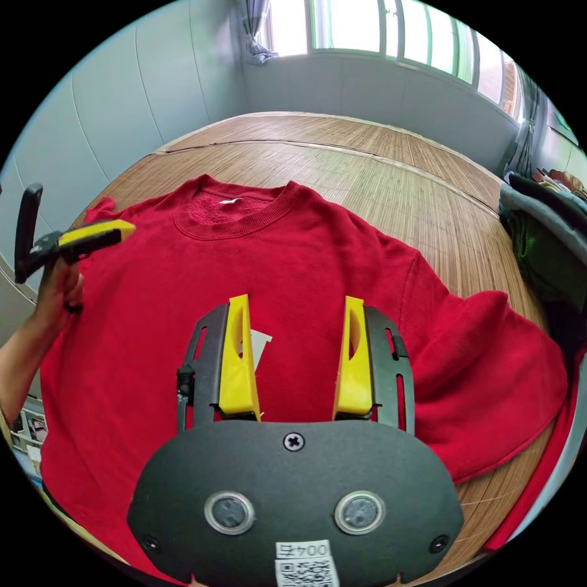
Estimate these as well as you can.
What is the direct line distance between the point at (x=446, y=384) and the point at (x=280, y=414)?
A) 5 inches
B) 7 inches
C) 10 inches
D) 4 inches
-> A
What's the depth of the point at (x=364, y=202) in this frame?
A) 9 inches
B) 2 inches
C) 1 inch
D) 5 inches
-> A
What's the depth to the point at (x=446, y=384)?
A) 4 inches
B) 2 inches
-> A
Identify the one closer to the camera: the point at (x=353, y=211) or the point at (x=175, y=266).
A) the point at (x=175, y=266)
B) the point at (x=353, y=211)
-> A
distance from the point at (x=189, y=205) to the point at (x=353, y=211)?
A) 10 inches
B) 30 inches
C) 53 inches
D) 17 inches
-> A
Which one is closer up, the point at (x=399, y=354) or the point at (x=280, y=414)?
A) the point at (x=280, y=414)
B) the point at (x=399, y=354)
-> B
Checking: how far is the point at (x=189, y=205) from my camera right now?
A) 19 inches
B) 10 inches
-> B
